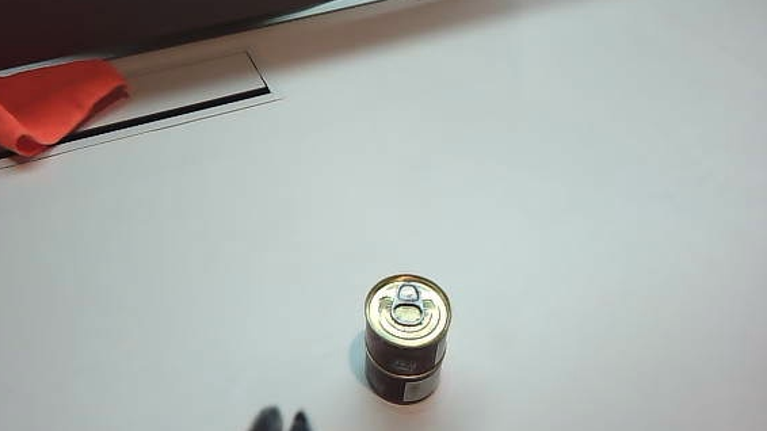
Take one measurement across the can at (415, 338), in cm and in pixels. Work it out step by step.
Real span ≈ 4.9 cm
Opposite edges: (366, 338), (446, 338)
Apparent span = 446 − 366 = 80 px
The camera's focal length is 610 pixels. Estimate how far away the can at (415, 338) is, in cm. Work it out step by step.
Distance from the camera = focal length × real span ÷ apparent span = 610 × 4.9 ÷ 80 = 37.4 cm
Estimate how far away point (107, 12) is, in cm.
66.7
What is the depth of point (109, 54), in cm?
72.9
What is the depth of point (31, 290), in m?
0.484
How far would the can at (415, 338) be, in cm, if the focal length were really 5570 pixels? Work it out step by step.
Distance from the camera = focal length × real span ÷ apparent span = 5570 × 4.9 ÷ 80 = 341.2 cm
